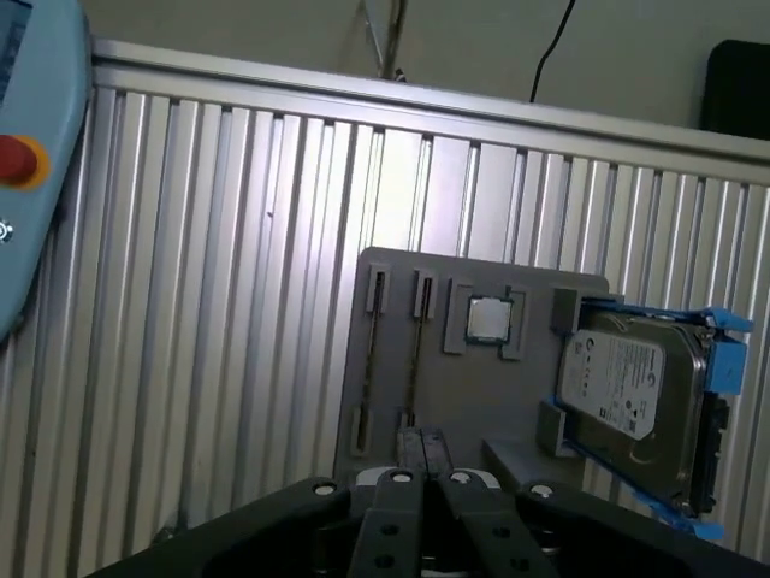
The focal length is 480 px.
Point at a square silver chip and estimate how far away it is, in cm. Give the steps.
Position in the image: (487, 318)
Opposite edges: (486, 343), (491, 297)
Size in the image = √((491 − 486)² + (343 − 297)²) = 46 px
Physical size ≈ 3.6 cm
Depth = focal length × physical size ÷ size in the image = 480 × 3.6 ÷ 46 = 37.6 cm
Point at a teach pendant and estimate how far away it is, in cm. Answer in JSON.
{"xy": [30, 158], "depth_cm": 31.8}
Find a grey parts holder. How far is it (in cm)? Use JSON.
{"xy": [463, 385], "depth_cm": 38.0}
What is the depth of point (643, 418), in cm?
27.8
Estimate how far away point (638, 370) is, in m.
0.287
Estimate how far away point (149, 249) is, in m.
0.365
